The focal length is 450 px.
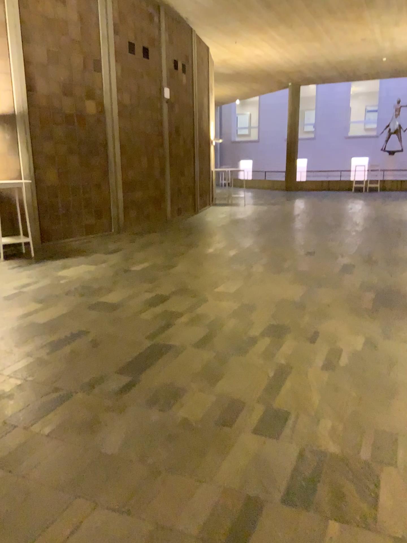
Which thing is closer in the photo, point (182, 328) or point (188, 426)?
point (188, 426)

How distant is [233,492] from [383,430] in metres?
0.97

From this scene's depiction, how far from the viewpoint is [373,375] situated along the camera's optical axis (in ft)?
10.1

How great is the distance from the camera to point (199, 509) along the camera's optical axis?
1918mm

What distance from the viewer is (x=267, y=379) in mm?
3045

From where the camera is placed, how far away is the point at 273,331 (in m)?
3.91

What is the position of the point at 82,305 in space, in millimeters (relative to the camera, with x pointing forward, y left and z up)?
(4637, 1233, -410)

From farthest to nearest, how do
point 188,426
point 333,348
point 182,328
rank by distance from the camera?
1. point 182,328
2. point 333,348
3. point 188,426

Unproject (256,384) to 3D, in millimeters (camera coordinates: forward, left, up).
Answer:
(2990, -357, -784)

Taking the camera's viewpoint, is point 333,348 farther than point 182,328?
No

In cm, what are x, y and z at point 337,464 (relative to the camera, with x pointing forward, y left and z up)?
(218, -65, -96)

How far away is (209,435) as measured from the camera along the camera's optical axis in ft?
8.02

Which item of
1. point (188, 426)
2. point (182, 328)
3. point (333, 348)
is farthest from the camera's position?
point (182, 328)

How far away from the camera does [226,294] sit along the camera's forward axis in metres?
4.92

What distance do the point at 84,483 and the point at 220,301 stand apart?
9.21 feet

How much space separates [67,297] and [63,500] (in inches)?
124

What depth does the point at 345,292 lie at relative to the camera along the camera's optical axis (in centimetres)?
493

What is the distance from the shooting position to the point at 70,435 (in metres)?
2.46

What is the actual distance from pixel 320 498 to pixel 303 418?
0.65 meters

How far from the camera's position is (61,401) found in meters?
2.82

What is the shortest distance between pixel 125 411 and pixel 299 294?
272 centimetres

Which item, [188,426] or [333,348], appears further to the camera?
[333,348]

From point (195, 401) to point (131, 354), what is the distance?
2.82 feet
